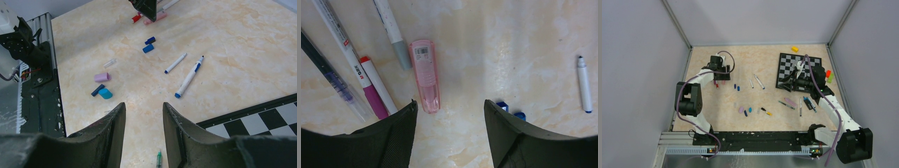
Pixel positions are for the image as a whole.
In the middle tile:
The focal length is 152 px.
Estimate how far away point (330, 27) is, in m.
0.143
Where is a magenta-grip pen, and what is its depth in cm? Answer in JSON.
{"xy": [373, 88], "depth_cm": 16.7}
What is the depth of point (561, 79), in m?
0.197
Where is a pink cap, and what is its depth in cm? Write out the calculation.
Position in the image: (425, 75)
Edge pixels: (420, 40), (432, 113)
Size in the image = sqrt((432 - 420)**2 + (113 - 40)**2) = 74 px
Real size ~ 8.4 cm
Depth = focal length * real size / size in the image = 152 * 8.4 / 74 = 17.3 cm
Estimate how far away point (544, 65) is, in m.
0.188
